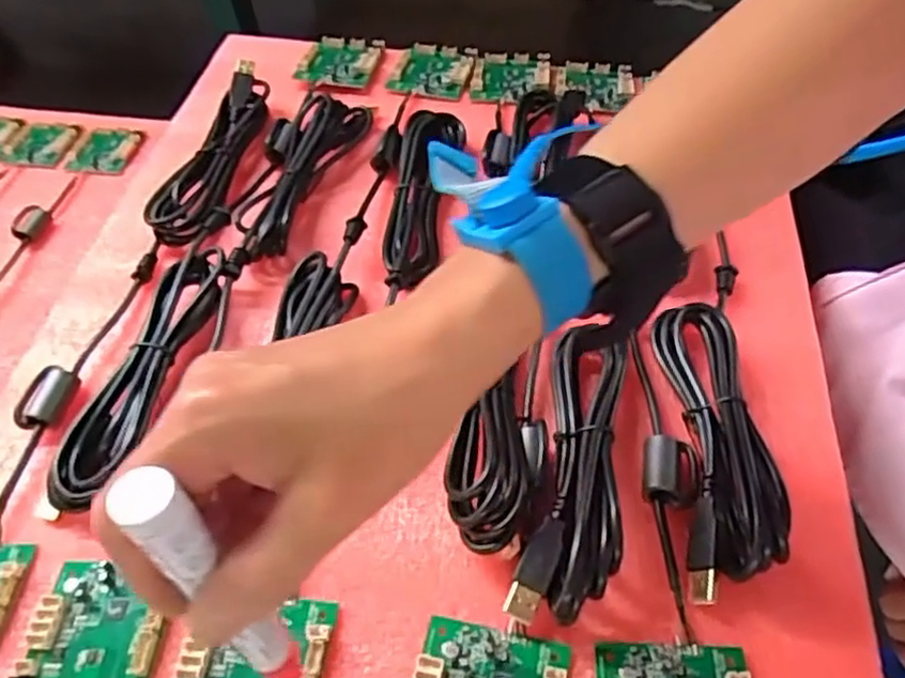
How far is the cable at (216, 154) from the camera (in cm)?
49.5
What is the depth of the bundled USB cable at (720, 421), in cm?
35.1
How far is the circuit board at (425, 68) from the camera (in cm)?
57.4
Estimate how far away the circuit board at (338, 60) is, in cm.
57.8
